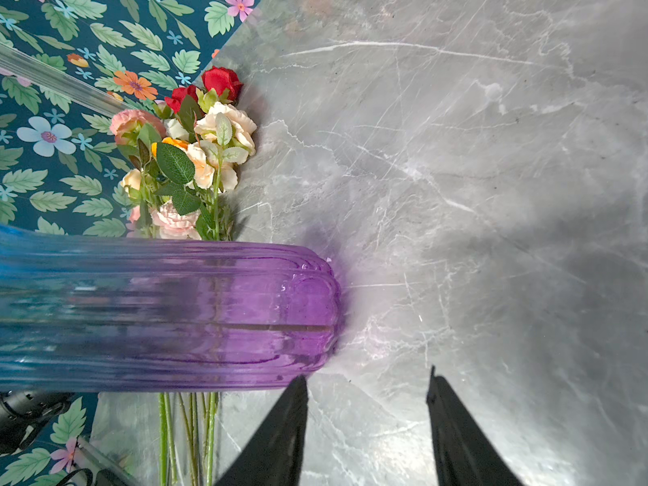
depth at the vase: 7.3 inches
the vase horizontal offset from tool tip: Left 2.6 inches
